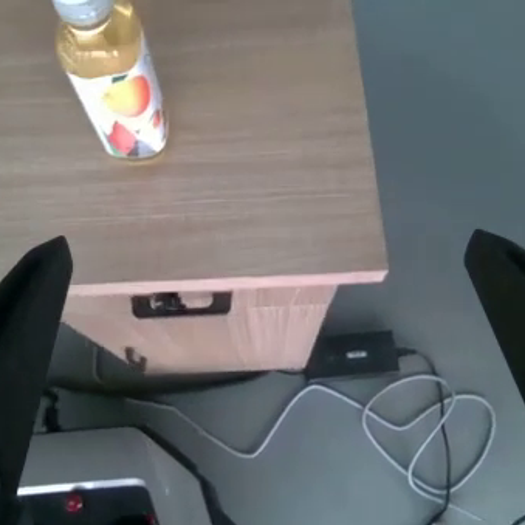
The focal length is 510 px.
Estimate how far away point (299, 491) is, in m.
1.09
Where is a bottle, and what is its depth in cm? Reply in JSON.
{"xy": [101, 48], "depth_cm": 37.2}
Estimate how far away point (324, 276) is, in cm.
46.2
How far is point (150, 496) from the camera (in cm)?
87.5
